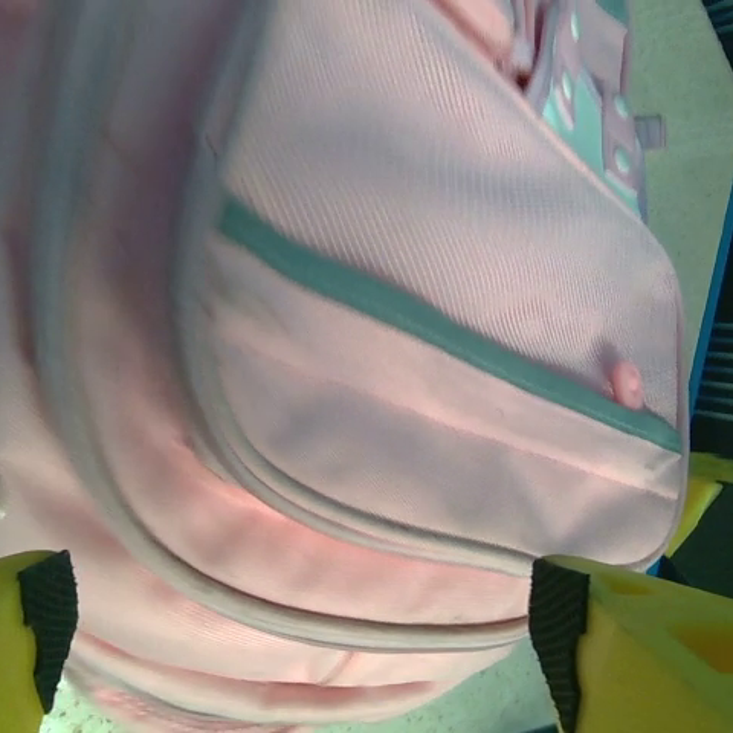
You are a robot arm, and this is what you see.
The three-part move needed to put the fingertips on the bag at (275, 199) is 0.006 metres left, 0.044 metres up and 0.077 metres forward.
